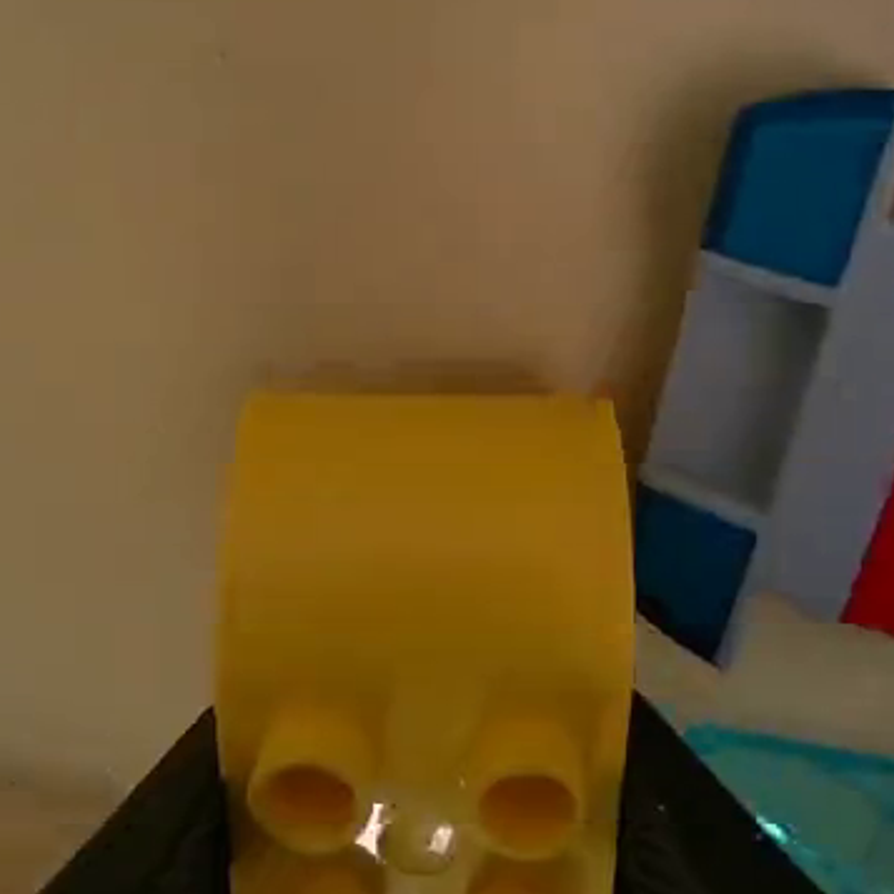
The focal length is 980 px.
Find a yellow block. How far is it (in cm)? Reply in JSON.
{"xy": [426, 634], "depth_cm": 7.4}
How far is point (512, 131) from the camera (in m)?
0.085
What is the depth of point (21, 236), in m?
0.092
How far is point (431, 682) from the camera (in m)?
0.074
